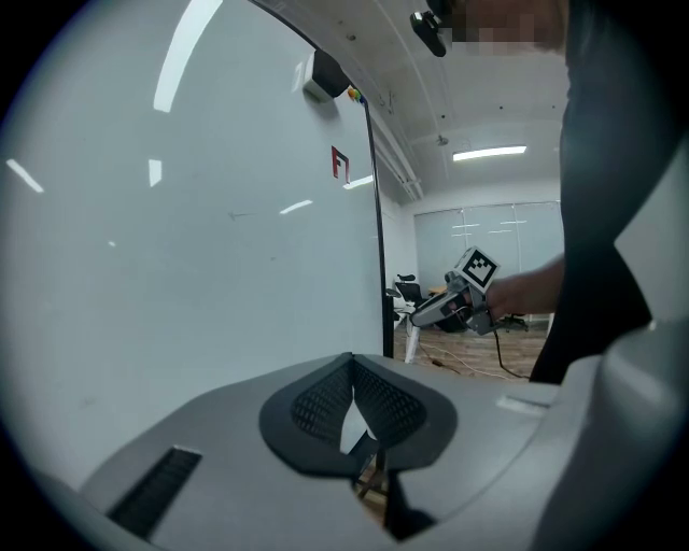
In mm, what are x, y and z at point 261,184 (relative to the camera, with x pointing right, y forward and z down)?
(-82, 134, -87)

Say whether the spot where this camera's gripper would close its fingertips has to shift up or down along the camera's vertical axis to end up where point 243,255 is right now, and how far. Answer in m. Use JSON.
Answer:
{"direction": "up", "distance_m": 0.070}

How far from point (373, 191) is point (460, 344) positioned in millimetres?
2655

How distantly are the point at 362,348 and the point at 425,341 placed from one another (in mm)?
2509

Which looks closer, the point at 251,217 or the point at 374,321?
the point at 251,217

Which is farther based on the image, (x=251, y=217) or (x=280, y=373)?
(x=251, y=217)

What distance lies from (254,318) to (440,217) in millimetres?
3803

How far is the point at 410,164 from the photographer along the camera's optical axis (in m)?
2.548

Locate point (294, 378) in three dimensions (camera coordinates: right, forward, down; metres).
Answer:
(-0.027, 0.073, 0.053)

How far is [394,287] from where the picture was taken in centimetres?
290.6

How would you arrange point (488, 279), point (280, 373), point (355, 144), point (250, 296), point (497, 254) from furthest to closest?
point (497, 254), point (355, 144), point (488, 279), point (250, 296), point (280, 373)

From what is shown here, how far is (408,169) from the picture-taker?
2.164 metres

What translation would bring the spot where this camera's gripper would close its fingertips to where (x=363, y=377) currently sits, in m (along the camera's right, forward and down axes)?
(0.002, -0.022, 0.008)

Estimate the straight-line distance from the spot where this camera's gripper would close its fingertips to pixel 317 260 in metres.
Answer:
0.123

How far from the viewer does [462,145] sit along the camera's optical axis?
1.888 metres

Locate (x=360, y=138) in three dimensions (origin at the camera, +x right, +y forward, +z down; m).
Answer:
(0.029, 0.303, -0.310)

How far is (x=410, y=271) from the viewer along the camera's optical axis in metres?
3.485

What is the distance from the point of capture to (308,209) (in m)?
0.186

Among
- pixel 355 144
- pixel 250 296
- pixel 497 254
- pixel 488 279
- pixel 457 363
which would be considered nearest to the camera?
pixel 250 296

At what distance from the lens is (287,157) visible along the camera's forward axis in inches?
6.15

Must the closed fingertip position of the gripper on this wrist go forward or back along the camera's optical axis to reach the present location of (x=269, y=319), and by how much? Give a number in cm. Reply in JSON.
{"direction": "forward", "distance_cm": 3.3}

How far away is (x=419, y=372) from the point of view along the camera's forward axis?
0.250 feet

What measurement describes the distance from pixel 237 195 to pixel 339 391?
0.167 m

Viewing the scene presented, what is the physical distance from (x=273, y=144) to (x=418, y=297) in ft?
9.753

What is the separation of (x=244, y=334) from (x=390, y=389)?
0.393 ft

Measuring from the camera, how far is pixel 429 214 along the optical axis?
3.190m

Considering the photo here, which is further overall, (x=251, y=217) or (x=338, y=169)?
(x=338, y=169)
